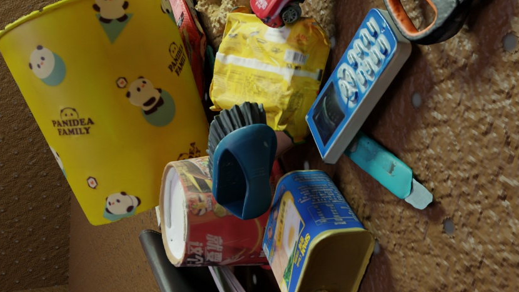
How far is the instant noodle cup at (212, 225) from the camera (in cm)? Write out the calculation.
Endpoints: (155, 211), (269, 211)
Actual size ≈ 12.3 cm
Size in the image = 269 - 155 = 114 px
Focal length ≈ 570 px
Depth = focal length * actual size / size in the image = 570 * 12.3 / 114 = 61.5 cm
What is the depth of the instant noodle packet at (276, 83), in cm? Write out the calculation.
Endpoints: (307, 17), (275, 130)
Actual size ≈ 10.9 cm
Size in the image = sqrt((307 - 275)^2 + (130 - 17)^2) = 117 px
Depth = focal length * actual size / size in the image = 570 * 10.9 / 117 = 53.1 cm
